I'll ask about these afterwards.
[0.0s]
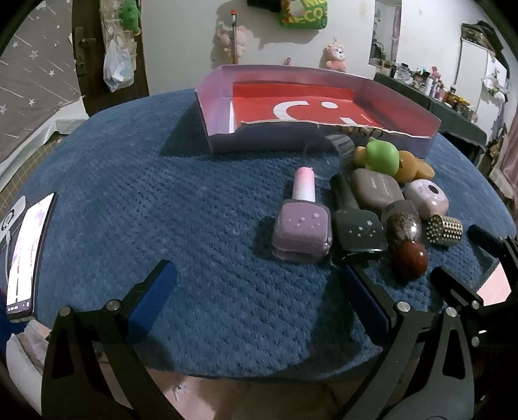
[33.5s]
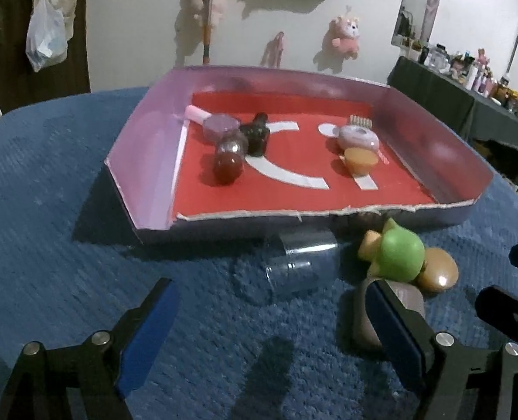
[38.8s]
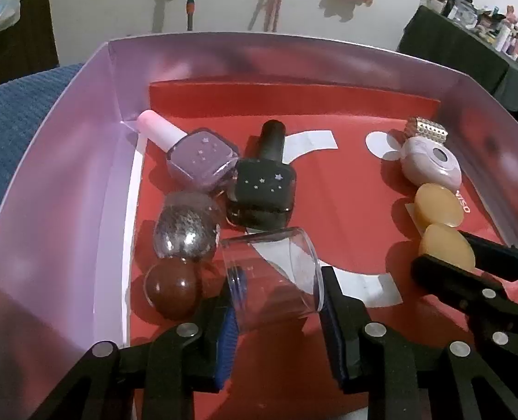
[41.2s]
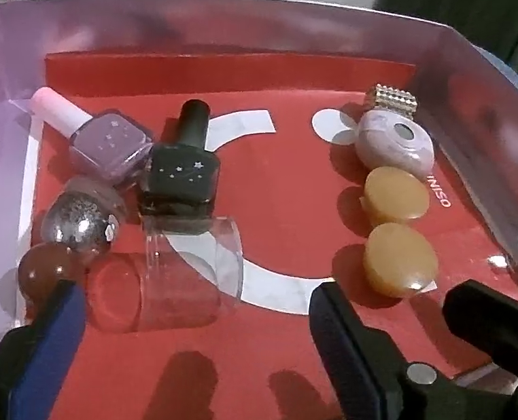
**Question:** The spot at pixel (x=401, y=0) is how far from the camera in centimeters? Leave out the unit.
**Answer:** 141.3

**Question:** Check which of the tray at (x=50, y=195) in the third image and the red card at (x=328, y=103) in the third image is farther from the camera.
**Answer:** red card

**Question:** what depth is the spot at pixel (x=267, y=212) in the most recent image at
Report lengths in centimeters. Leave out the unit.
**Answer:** 21.1

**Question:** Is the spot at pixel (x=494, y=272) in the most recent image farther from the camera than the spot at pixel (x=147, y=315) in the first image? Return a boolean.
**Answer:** true

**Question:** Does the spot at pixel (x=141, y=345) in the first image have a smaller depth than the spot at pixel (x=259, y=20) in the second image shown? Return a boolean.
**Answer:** true

